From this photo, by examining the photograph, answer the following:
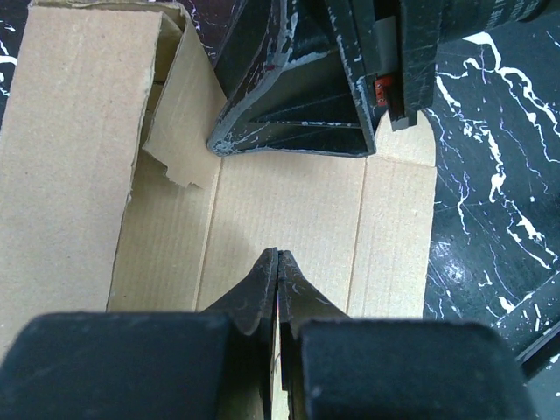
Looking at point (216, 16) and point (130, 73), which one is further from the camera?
point (216, 16)

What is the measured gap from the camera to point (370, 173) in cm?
21.4

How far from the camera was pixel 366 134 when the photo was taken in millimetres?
136

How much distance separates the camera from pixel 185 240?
200mm

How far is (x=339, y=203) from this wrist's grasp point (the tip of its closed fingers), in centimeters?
7.9

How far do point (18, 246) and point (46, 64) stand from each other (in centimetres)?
5.9

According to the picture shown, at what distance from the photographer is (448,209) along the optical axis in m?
0.228

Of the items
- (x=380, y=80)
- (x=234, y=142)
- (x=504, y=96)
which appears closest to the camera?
(x=380, y=80)

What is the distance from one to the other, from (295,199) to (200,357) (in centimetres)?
18.1

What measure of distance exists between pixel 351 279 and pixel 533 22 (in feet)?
0.767

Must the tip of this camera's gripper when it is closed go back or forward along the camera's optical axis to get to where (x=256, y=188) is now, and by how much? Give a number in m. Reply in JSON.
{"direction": "forward", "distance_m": 0.058}

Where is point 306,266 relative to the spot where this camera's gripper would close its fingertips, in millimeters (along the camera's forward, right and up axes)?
(65, 18, -14)

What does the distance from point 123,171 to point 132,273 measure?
0.108 m

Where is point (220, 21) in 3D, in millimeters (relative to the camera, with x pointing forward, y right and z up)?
(214, -39, 121)

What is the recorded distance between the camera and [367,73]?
0.102 metres

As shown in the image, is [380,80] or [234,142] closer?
[380,80]

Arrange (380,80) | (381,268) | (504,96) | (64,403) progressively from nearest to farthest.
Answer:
(64,403), (380,80), (381,268), (504,96)

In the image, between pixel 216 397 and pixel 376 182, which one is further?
pixel 376 182

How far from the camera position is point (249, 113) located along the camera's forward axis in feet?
0.464

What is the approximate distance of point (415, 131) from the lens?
221 millimetres

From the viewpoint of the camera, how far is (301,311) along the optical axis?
81mm

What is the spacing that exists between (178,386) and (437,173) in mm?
234

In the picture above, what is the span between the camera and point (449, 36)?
10.7 centimetres

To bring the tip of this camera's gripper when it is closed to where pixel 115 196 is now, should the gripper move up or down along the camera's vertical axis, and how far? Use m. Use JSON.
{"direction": "up", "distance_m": 0.024}

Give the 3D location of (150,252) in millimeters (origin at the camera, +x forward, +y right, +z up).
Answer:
(196, -76, -23)

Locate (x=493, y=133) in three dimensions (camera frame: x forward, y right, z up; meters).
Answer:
(0.238, 0.149, 0.056)

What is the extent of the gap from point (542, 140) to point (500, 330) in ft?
0.457
